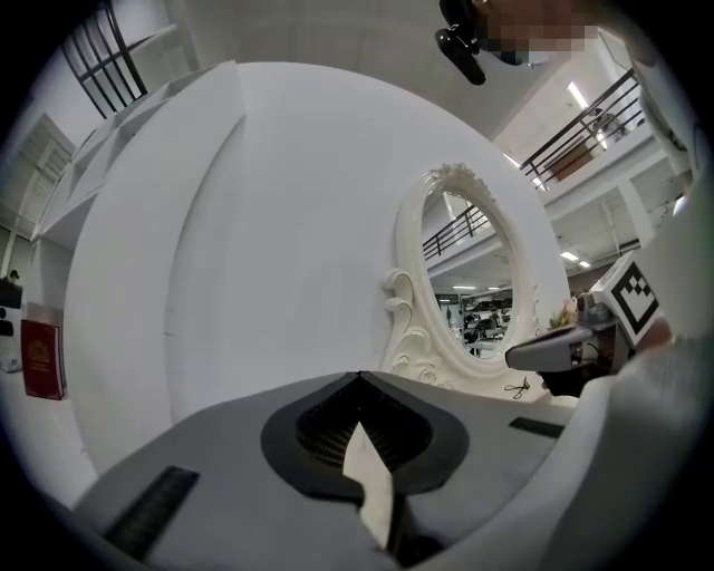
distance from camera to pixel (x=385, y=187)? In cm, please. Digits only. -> 46.7
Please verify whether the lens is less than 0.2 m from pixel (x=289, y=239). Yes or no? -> No
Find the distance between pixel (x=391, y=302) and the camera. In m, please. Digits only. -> 0.364
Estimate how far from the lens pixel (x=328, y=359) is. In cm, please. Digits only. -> 33.8
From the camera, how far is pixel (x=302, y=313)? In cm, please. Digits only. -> 35.0
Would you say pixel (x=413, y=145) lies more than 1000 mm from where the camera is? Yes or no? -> No
